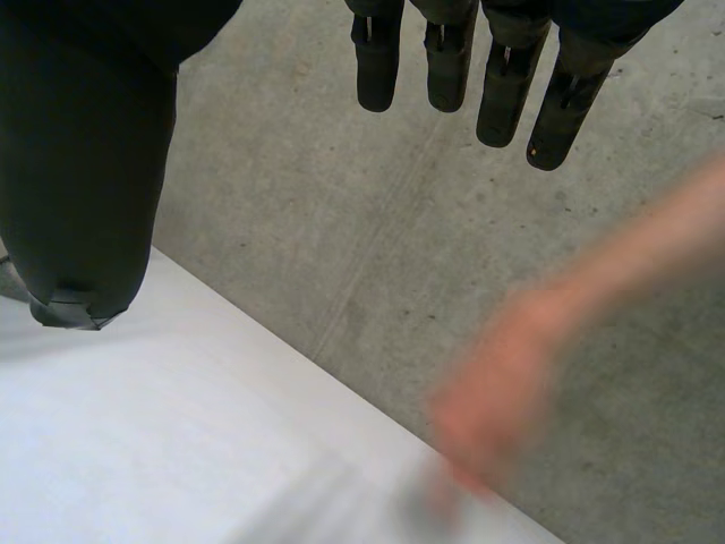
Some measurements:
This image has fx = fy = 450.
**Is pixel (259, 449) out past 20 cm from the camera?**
Yes

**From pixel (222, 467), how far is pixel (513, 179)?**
Around 50.5 cm.

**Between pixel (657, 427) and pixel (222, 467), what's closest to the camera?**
Should be pixel (222, 467).

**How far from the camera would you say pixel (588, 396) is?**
Close to 58.7 cm.

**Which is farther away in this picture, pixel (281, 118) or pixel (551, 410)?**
Pixel (281, 118), by depth.

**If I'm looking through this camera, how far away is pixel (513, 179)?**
It's roughly 62.0 cm from the lens.

